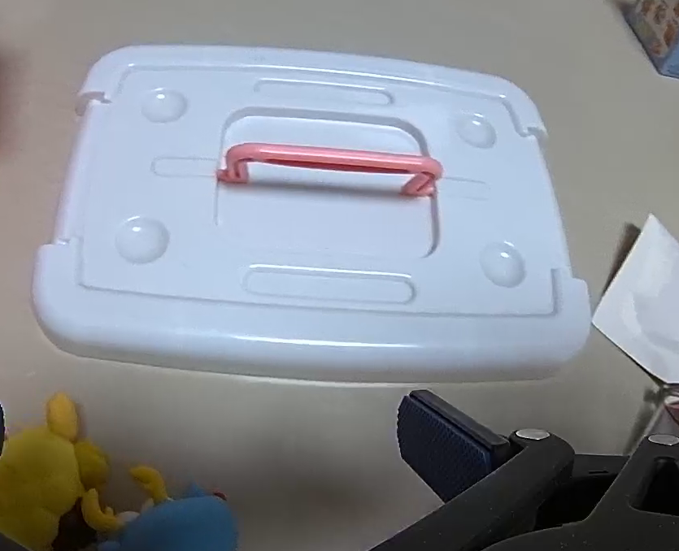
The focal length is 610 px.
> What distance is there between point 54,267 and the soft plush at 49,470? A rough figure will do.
~100 millimetres.
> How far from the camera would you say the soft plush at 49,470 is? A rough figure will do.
~197 millimetres.
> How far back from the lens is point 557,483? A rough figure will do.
~85 millimetres.
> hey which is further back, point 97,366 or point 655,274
Point 655,274.
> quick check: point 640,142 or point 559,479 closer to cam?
Point 559,479.
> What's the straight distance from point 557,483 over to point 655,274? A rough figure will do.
~286 millimetres.
